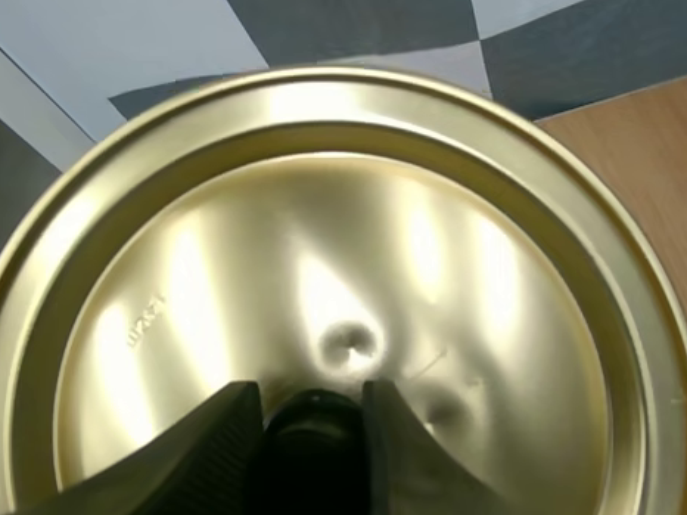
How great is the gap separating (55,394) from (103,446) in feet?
0.06

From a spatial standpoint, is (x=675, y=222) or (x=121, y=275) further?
(x=675, y=222)

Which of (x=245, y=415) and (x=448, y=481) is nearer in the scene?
(x=448, y=481)

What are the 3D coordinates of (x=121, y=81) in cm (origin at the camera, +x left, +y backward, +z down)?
(17.9, -47.1, -14.2)

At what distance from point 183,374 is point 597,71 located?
382 millimetres

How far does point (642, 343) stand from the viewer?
132 mm

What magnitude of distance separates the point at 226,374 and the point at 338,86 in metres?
0.08

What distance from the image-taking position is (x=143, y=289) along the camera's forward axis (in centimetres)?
15.4

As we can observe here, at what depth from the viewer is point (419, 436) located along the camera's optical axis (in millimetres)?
91

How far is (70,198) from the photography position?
0.497 feet

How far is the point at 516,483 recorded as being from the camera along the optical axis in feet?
0.46

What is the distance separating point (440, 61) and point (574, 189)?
0.30 m

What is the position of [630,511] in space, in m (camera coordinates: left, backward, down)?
(-0.067, -0.129, 0.059)

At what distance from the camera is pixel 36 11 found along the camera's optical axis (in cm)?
42.4

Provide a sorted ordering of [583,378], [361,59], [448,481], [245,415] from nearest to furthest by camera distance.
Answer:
1. [448,481]
2. [245,415]
3. [583,378]
4. [361,59]

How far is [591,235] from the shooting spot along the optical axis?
13.7cm

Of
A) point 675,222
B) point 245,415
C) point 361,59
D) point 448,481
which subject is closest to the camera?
point 448,481

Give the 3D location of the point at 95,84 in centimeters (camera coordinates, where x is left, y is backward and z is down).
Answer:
(20.3, -47.9, -14.2)

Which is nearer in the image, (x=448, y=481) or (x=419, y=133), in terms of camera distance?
(x=448, y=481)

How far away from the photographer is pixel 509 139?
0.14 meters

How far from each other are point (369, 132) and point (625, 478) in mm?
106

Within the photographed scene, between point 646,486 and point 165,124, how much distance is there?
14.8 cm

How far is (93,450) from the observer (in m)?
0.15
